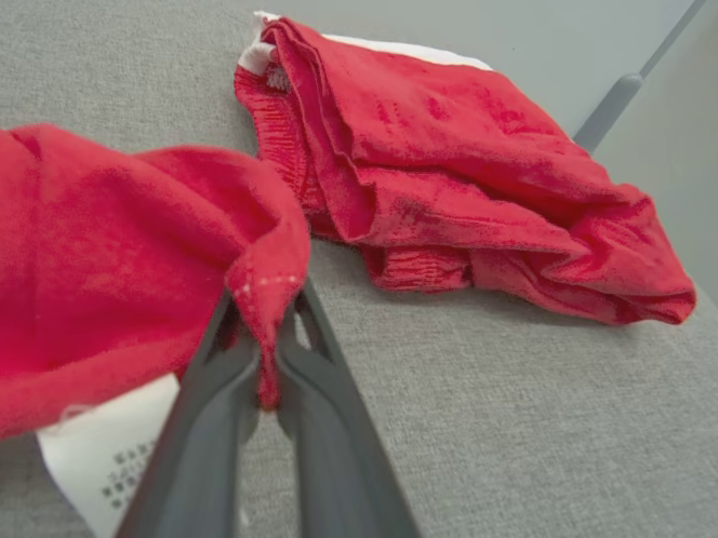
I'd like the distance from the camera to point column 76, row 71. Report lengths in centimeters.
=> about 21.2 centimeters
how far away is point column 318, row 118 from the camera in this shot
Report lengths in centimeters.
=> about 18.8 centimeters
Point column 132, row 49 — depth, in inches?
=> about 9.5 inches
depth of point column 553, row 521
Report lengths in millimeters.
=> about 171 millimeters
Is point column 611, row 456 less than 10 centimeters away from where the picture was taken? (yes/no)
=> no
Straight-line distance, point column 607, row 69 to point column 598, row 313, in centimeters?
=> about 75.5 centimeters
